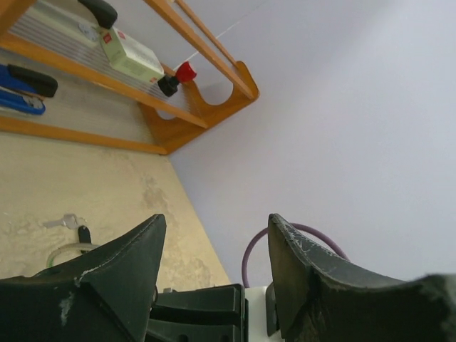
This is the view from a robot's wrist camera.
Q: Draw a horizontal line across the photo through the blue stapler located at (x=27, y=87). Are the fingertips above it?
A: no
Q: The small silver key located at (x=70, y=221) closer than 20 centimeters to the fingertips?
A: no
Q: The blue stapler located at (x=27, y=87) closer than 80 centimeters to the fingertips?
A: yes
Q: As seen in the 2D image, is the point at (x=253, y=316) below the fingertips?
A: yes
